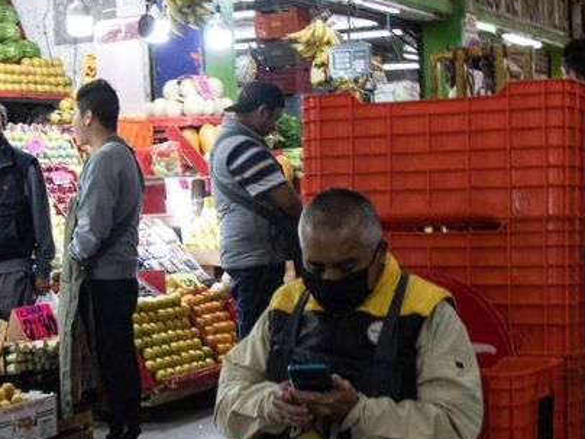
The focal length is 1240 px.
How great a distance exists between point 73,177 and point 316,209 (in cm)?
684

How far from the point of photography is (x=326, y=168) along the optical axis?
4.57 m

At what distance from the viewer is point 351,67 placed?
14.0m

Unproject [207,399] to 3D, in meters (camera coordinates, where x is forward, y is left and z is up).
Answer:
(9.36, 0.64, -1.36)

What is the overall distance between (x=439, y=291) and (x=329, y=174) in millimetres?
1073

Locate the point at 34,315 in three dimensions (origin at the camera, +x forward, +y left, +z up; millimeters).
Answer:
(7245, 1533, -568)

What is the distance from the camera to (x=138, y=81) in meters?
12.5

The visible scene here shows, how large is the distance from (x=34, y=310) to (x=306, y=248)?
4.14m

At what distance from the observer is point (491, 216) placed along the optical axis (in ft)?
14.1

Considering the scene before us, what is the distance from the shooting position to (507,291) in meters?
4.32

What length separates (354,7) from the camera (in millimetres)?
16179

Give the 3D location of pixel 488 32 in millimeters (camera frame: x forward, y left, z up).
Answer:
(20924, -3110, 3017)

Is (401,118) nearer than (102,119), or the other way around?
(401,118)

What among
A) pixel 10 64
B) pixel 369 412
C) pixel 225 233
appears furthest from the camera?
pixel 10 64

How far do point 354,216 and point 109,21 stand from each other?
382 inches

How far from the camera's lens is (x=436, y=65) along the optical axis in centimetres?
566

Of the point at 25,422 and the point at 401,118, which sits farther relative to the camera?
the point at 25,422

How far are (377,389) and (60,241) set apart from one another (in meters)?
6.28

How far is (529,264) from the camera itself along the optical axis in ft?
14.1

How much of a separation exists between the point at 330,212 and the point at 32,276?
4370 millimetres

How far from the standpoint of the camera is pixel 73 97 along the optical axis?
12582 millimetres

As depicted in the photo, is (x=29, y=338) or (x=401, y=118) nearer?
(x=401, y=118)

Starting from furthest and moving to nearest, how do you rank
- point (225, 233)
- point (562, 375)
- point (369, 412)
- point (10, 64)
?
point (10, 64)
point (225, 233)
point (562, 375)
point (369, 412)
